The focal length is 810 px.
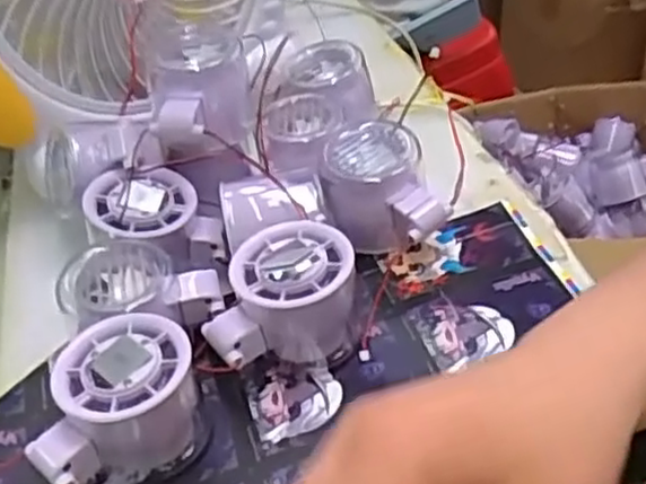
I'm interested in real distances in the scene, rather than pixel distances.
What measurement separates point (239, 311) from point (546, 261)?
0.560 ft

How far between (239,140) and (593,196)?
58.0 centimetres

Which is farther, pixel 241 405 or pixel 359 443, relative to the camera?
pixel 241 405

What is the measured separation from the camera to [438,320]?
1.365 feet

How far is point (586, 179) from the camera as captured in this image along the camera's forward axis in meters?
0.967

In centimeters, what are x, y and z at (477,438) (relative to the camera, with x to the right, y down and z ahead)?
(4.4, 5.5, 22.8)

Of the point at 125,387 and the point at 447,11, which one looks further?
the point at 447,11

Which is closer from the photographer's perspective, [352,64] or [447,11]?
[352,64]

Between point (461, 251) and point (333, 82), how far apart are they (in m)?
0.145

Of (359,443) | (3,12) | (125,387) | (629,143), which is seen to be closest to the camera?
(359,443)

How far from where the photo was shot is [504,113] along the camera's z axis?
43.96 inches

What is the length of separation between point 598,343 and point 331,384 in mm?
159

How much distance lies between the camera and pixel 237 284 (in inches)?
15.07

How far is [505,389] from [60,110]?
359 millimetres

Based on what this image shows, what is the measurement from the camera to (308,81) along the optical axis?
520 millimetres

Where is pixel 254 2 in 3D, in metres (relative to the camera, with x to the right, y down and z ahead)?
(-0.047, -0.165, 0.561)

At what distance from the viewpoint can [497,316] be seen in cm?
41.2

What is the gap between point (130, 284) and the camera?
41.3 cm

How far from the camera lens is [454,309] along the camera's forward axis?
419 millimetres

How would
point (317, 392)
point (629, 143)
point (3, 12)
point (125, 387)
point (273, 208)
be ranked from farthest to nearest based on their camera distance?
point (629, 143), point (3, 12), point (273, 208), point (317, 392), point (125, 387)

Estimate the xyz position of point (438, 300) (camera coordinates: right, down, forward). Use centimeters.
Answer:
(6.1, 3.1, 42.7)

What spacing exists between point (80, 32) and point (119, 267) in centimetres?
18.8

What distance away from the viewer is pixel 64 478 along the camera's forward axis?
338 mm
